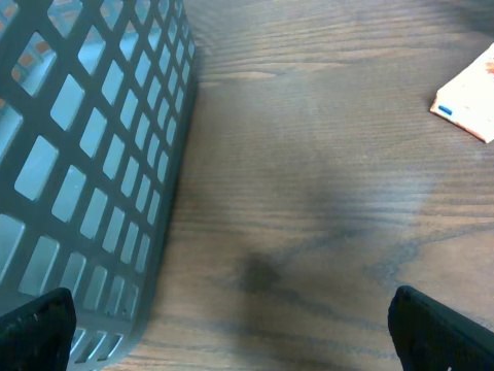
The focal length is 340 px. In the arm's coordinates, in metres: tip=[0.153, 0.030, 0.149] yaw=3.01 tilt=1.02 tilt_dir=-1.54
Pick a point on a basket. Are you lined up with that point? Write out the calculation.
Basket: at (47, 88)
Where the gripper would land if lowered straight down: (285, 352)
Error right in the image: about -0.073 m
Error up in the image: about 0.084 m
Image right, in the arm's axes = (cos(yaw), sin(yaw)) = (cos(3.01), sin(3.01)) = (-0.991, 0.131)
Image up, in the arm's axes = (-sin(yaw), cos(yaw)) = (-0.131, -0.991)
Move = error right * image right + error up * image up = -0.073 * (-0.991, 0.131) + 0.084 * (-0.131, -0.991) = (0.061, -0.093) m
Target = tip + move = (0.153, 0.030) + (0.061, -0.093) = (0.214, -0.063) m
Distance to move = sqrt(0.061^2 + (-0.093)^2) = 0.111 m
Lined up (within 0.02 m)? 0.111 >= 0.02, so no
